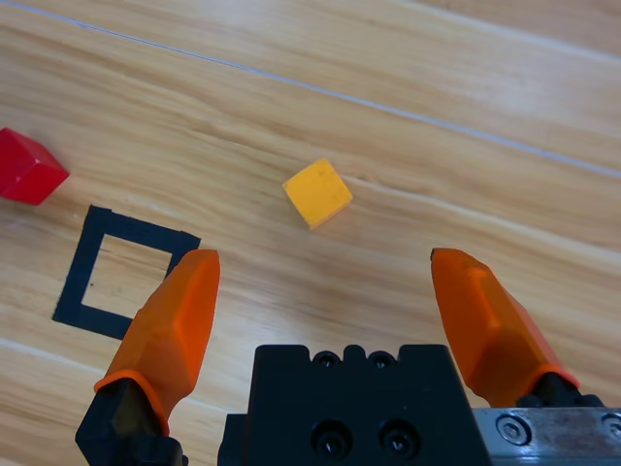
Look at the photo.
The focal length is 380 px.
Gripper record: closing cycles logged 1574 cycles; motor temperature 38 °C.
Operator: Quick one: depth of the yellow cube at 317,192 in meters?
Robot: Approx. 0.286 m
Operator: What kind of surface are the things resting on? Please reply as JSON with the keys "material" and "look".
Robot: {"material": "wood or wood-effect", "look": "light brown with visible grain"}
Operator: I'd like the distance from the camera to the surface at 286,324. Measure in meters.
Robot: Approx. 0.317 m
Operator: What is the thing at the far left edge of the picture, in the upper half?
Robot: A red cube
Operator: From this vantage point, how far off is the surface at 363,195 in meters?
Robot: Approx. 0.324 m
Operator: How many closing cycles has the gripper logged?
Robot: The gripper has logged 1574 closing cycles.
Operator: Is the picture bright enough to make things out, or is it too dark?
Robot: Bright enough
